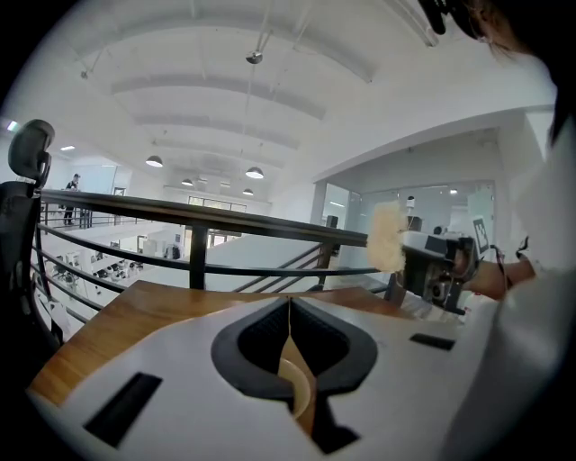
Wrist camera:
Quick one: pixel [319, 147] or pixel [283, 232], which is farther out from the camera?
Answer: pixel [319, 147]
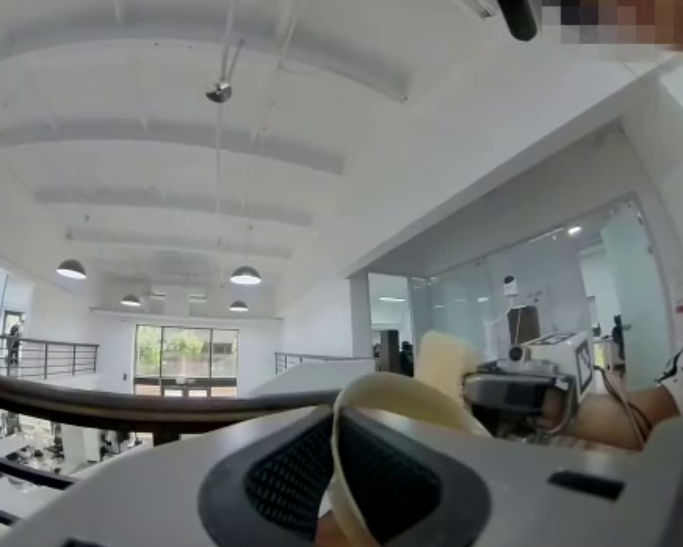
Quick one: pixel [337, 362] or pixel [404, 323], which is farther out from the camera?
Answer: pixel [404, 323]
